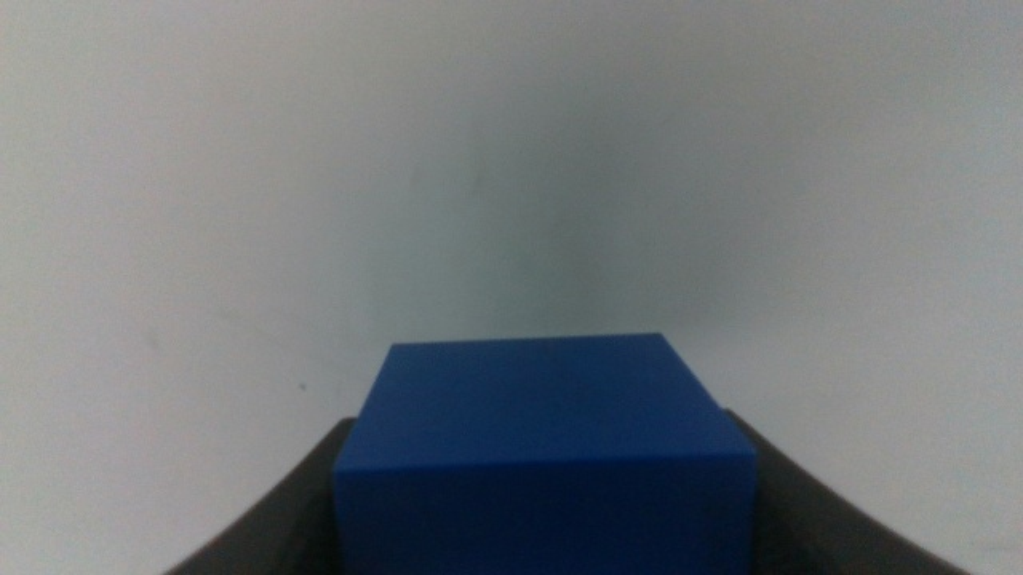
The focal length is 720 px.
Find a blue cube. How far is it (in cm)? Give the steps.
Position in the image: (545, 456)
Endpoints: (341, 454), (753, 454)
Size in pixels = 753 - 341 = 412 px
Physical size ≈ 5.4 cm
Depth = focal length × physical size / size in pixels = 720 × 5.4 / 412 = 9.4 cm
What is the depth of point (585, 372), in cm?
12.1
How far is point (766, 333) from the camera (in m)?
0.171
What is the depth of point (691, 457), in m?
0.093
